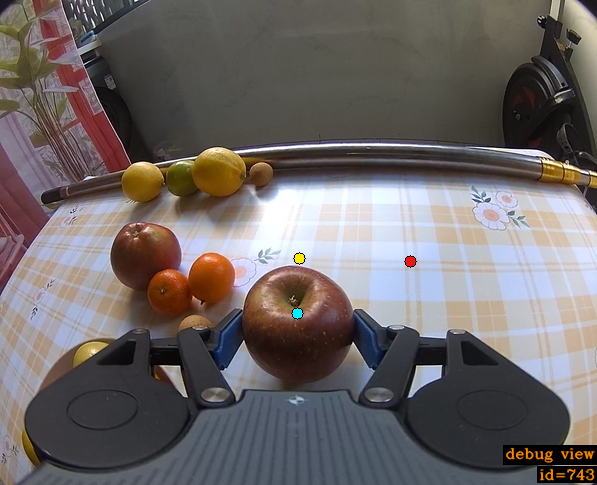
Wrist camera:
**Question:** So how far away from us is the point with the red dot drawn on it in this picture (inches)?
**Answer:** about 8.1 in

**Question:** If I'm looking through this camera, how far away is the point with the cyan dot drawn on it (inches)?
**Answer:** about 4.6 in

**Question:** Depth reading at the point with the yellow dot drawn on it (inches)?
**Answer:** about 9.1 in

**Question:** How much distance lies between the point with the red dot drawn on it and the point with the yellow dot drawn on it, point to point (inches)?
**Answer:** about 3.6 in

